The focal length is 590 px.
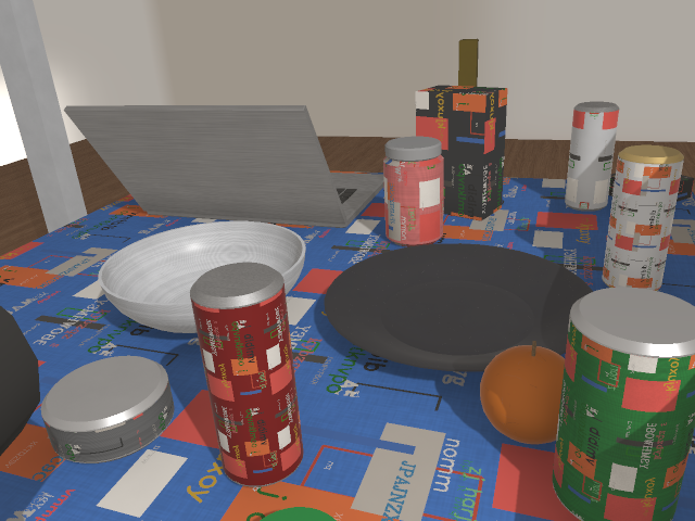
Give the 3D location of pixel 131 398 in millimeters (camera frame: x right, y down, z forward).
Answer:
(-147, 94, 400)

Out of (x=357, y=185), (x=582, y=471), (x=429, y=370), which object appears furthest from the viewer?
(x=357, y=185)

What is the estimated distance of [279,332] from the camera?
33.2cm

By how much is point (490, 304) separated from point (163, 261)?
342mm

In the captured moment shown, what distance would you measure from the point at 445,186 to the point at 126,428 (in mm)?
522

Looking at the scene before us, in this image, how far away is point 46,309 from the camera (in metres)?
0.61

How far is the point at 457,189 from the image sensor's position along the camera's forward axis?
0.77 metres

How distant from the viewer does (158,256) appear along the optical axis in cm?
62.6

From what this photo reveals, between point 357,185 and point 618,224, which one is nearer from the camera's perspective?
point 618,224

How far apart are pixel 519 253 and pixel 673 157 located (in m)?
0.17

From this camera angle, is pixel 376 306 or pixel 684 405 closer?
pixel 684 405

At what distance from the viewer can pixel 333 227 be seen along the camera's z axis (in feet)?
2.54

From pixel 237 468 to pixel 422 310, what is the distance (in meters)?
0.25

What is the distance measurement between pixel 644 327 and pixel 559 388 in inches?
3.51

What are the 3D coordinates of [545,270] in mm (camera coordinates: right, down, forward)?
(195, 10, 577)

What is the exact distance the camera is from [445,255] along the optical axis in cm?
63.0

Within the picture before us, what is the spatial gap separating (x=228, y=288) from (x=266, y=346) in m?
0.04

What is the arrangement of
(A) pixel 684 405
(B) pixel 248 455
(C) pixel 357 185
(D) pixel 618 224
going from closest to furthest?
1. (A) pixel 684 405
2. (B) pixel 248 455
3. (D) pixel 618 224
4. (C) pixel 357 185

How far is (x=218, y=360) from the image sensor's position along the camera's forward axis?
0.33 m

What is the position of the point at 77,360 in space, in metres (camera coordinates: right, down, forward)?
(-0.236, 0.088, 0.514)

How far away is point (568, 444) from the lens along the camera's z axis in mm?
319

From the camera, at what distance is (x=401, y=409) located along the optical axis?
16.82 inches
